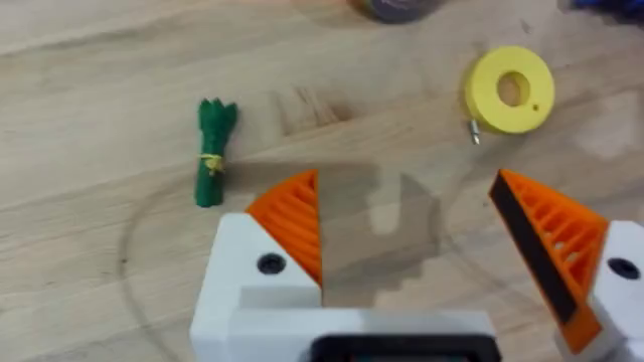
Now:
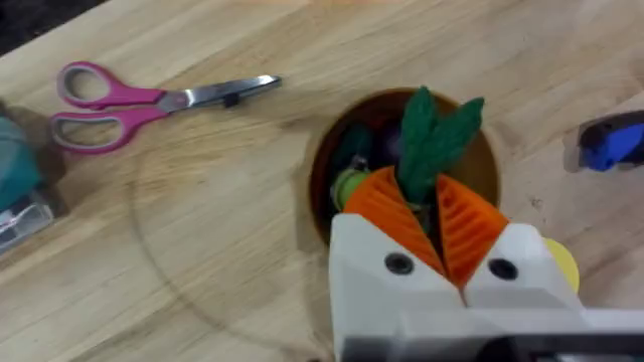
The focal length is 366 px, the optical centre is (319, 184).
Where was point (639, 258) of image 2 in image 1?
[600, 115]
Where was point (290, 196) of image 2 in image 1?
out of view
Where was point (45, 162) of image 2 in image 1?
out of view
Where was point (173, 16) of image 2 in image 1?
out of view
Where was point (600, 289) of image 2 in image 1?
[563, 129]
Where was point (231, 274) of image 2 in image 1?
[253, 25]
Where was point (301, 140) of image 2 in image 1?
out of view
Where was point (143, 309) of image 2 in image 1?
[170, 29]
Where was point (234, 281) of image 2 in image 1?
[254, 31]
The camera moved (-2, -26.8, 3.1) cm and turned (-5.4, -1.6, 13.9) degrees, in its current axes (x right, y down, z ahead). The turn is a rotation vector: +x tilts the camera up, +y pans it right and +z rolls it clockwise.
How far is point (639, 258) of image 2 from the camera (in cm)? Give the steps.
In image 1: (600, 115)
Lens distortion: small
Without the rotation = (600, 115) rotated by (5.4, 1.6, -13.9) degrees = (595, 6)
Parallax in y = 6 − 258 = -252 px
Pixels from centre = 6 − 184 = -178 px
Depth = (focal length × move down − pixels from centre × move ahead) ÷ parallax = (366 × (-26.8) − (-178) × 3.1) ÷ (-252) = (-9808.8 − (-551.8)) ÷ (-252) = -9257 ÷ (-252) = 36.7 cm
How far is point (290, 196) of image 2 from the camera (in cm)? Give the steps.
In image 1: out of view, so can't triangulate
Depth by eye ≈ 35.3 cm
